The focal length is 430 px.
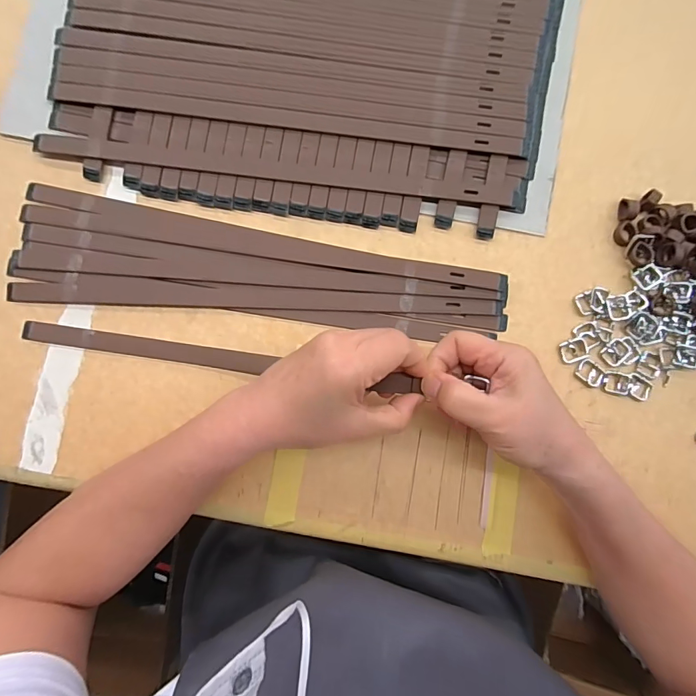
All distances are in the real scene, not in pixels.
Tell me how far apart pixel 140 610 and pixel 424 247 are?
815 mm

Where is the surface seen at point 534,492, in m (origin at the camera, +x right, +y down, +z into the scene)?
(0.154, 0.119, 0.348)

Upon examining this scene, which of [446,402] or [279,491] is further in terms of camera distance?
[279,491]

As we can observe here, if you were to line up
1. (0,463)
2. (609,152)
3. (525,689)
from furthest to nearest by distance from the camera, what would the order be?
(609,152) > (0,463) > (525,689)

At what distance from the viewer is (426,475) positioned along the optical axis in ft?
1.145

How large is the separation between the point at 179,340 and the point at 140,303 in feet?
0.150

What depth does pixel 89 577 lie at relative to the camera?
0.290 meters

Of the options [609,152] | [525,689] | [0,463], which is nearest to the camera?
[525,689]

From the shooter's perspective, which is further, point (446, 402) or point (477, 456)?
point (477, 456)

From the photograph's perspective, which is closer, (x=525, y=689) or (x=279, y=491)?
(x=525, y=689)

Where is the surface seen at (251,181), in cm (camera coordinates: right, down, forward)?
(-8.1, -14.1, 36.4)

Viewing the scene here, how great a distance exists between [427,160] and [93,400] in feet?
1.127

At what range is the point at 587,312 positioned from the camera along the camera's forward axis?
1.203ft

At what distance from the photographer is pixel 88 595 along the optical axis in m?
0.296

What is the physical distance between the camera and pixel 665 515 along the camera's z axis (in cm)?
35.1

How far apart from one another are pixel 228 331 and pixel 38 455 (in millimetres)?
176

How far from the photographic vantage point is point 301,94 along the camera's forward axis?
1.206ft

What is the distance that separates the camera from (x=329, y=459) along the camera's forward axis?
346mm

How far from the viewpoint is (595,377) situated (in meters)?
0.361

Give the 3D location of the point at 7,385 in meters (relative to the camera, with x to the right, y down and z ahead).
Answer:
(-0.274, 0.030, 0.345)

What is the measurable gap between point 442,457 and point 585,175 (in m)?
0.276

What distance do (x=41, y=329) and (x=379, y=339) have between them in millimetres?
282

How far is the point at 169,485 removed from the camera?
0.283 meters
